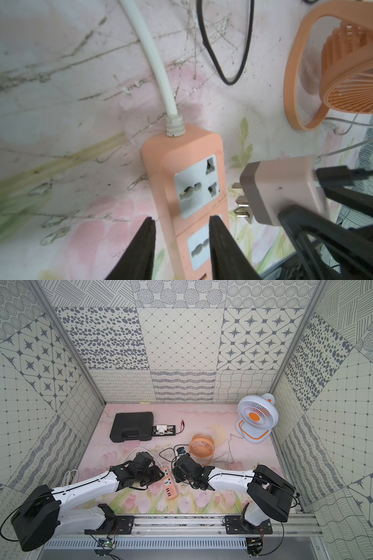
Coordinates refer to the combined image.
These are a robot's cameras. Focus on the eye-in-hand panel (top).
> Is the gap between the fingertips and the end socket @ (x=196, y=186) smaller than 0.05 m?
yes
